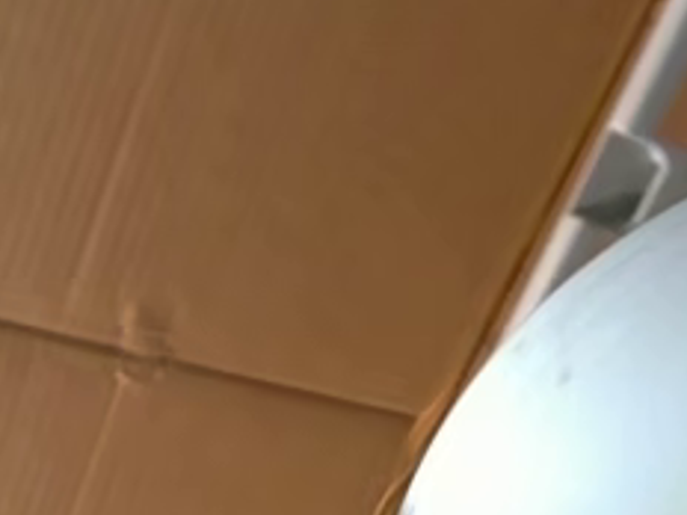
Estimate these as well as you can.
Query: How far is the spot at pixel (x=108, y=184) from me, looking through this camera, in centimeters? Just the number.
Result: 47
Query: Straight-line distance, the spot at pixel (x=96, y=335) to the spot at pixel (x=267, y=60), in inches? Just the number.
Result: 7
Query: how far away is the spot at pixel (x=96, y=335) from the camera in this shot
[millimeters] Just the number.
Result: 502
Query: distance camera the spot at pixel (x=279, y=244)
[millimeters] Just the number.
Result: 500
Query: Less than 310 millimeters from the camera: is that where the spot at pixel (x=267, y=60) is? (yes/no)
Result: no
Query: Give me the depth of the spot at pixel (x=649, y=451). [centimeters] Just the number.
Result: 7
